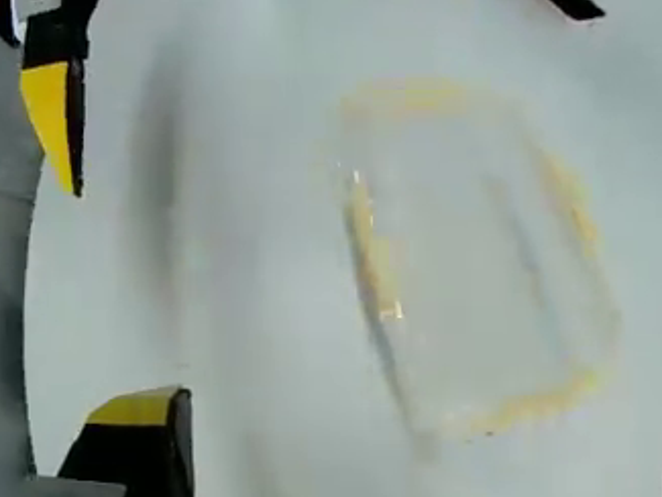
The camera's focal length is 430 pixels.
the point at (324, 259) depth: 10.5 inches
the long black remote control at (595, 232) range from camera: not found
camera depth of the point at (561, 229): 10.6 inches
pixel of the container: (467, 245)
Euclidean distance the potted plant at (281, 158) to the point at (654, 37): not in frame
